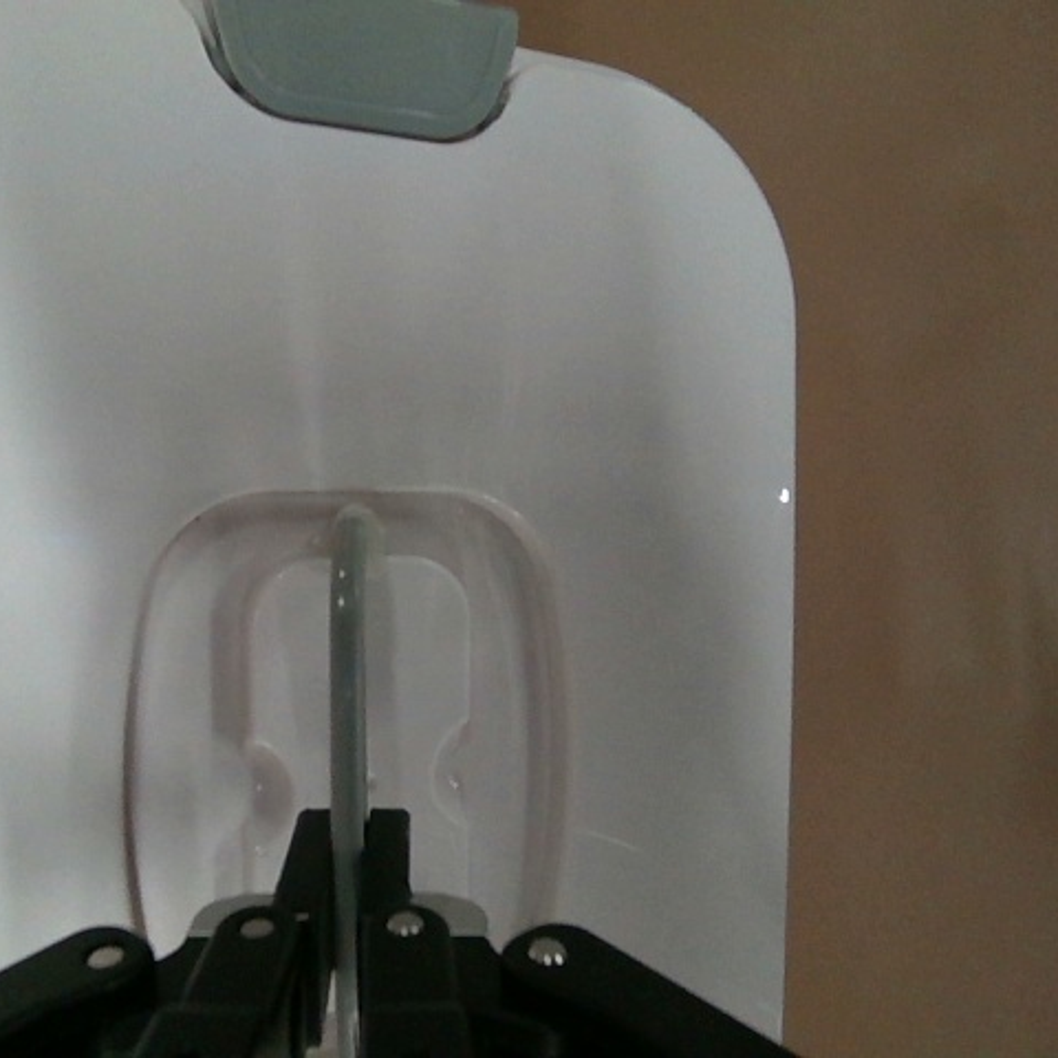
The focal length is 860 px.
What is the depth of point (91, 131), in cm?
19.6
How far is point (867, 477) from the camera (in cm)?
45.3
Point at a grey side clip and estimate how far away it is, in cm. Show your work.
Pixel: (400, 67)
Endpoints: (221, 70), (508, 70)
Span in the image = 508 − 221 = 287 px
Real span ≈ 7.1 cm
Distance = focal length × real span ÷ span in the image = 860 × 7.1 ÷ 287 = 21.3 cm
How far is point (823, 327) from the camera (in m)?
0.451
